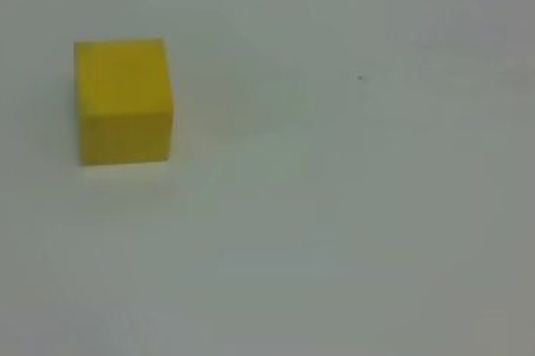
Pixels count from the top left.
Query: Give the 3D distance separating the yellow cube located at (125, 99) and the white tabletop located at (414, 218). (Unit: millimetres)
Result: 135
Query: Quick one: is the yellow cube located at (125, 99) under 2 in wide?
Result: yes
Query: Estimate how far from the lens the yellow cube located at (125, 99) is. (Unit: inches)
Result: 14.8
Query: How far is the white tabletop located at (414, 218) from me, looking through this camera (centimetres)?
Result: 39.6
